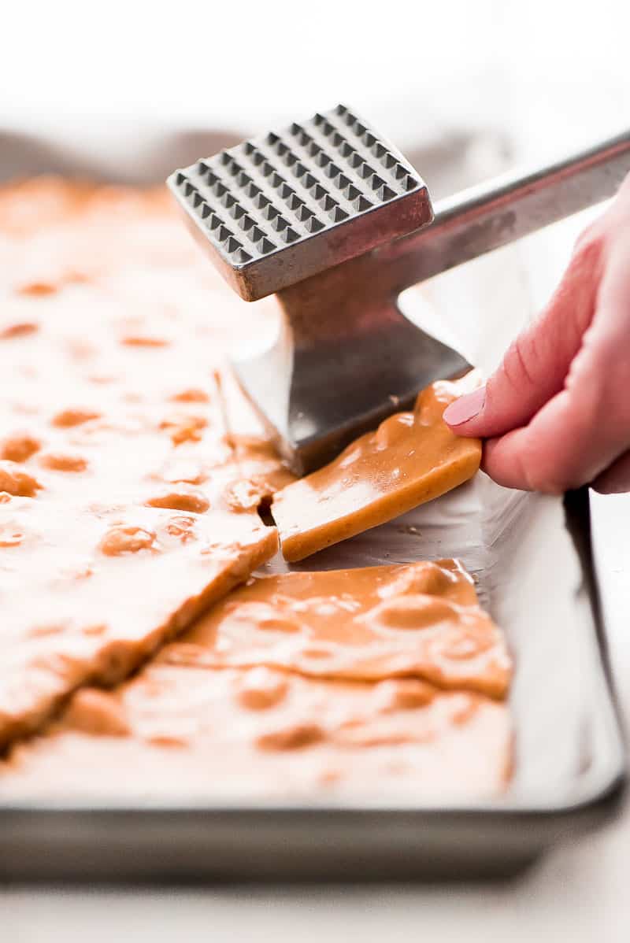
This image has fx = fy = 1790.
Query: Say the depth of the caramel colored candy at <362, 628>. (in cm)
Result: Around 50.6 centimetres
